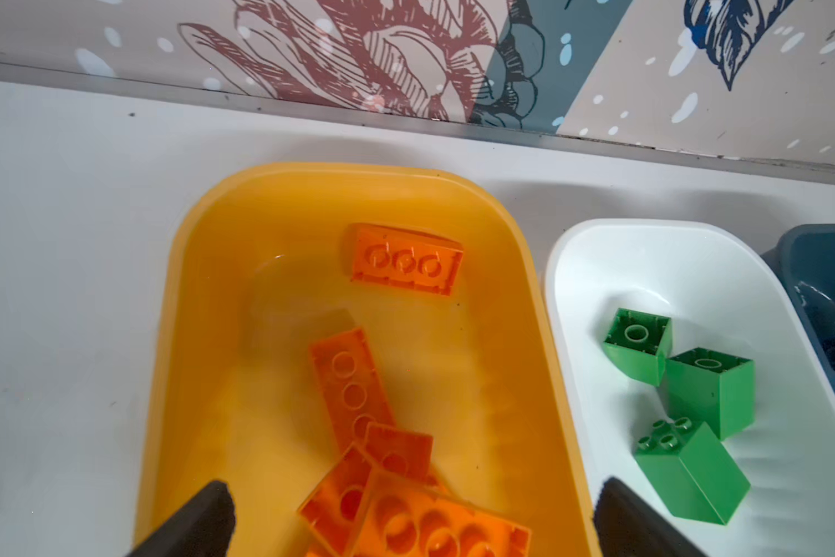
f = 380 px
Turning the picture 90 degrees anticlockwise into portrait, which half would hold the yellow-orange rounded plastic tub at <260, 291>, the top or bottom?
bottom

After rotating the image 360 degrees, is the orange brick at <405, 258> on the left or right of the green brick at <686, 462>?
left

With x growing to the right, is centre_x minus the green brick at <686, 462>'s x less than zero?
yes

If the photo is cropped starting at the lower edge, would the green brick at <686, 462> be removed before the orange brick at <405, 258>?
yes

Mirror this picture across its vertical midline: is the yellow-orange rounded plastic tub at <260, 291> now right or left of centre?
right

